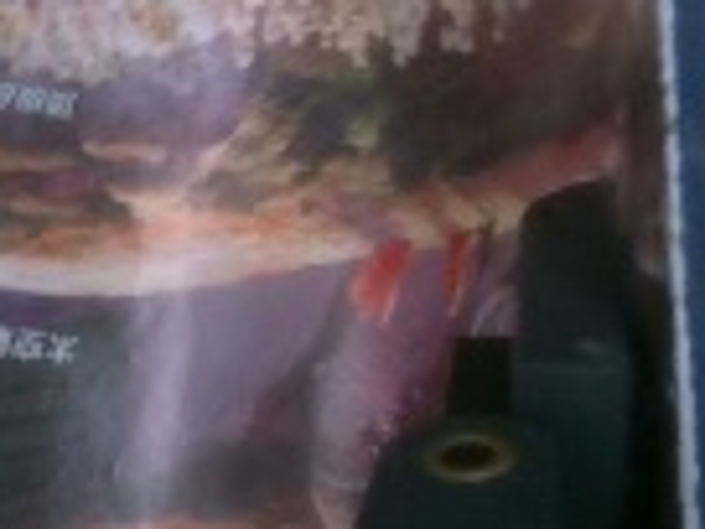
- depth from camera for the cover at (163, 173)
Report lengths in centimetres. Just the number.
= 15.9
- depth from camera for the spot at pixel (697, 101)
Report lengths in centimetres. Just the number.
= 6.8
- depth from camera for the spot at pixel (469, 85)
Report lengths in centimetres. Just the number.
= 15.7
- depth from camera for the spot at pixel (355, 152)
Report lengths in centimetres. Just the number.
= 15.7
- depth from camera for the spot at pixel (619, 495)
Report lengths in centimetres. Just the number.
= 7.7
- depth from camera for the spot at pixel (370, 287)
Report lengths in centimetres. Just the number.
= 14.8
